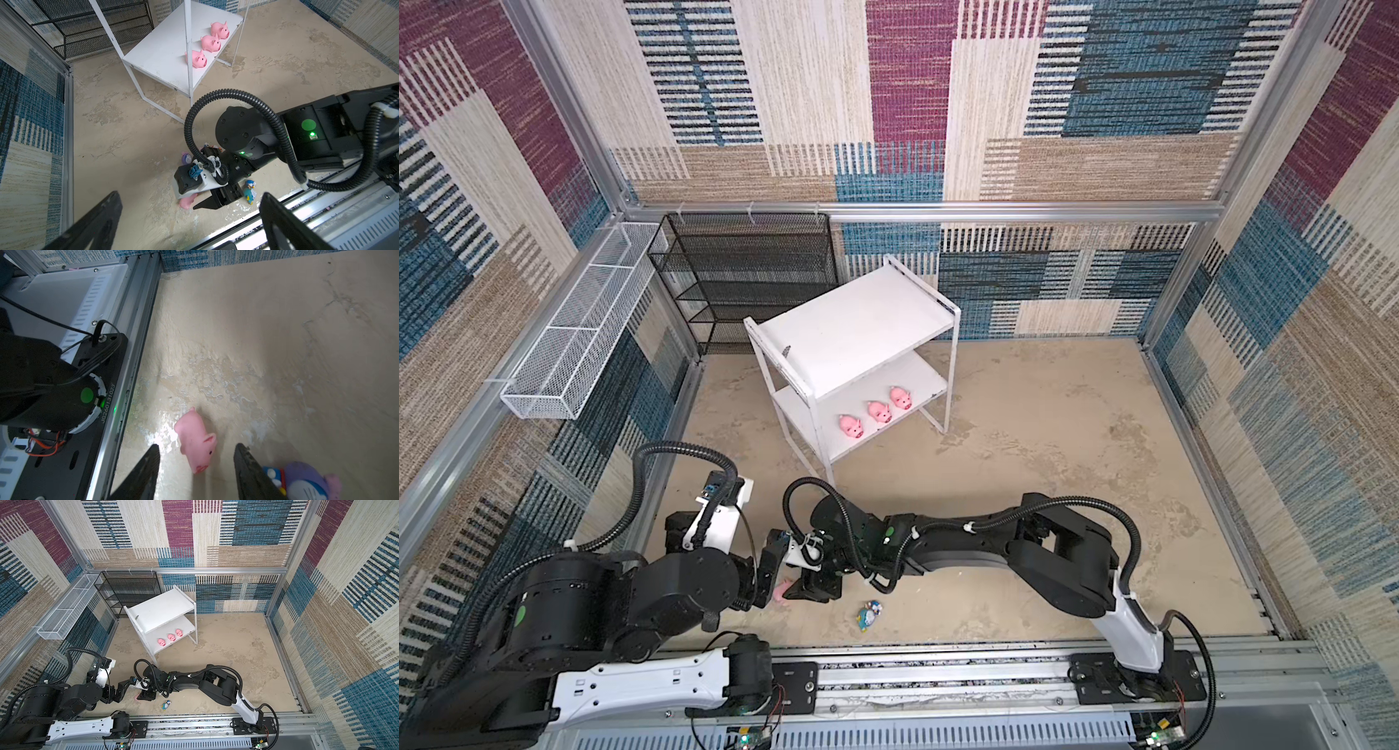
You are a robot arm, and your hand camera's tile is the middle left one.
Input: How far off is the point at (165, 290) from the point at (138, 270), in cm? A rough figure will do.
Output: 10 cm
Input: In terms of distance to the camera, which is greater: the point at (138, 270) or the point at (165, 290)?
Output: the point at (138, 270)
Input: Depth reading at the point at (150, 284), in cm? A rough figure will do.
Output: 27 cm
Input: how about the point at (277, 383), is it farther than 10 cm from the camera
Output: yes
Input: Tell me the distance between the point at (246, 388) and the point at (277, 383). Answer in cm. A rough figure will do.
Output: 3 cm
